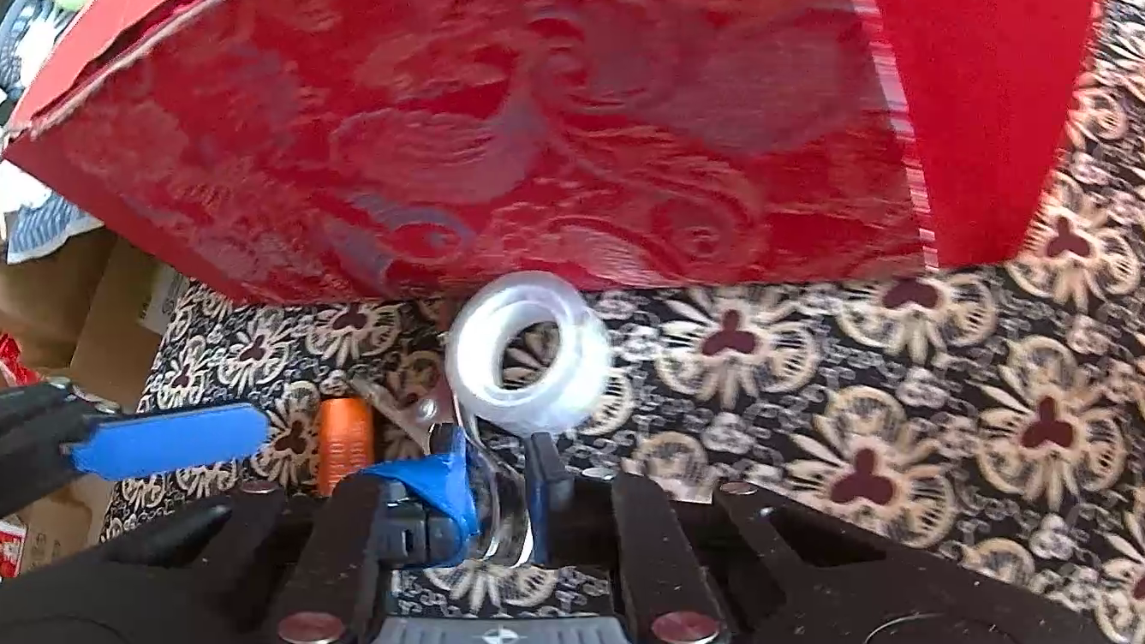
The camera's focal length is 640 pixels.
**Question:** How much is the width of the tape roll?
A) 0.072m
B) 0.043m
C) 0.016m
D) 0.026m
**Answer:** B

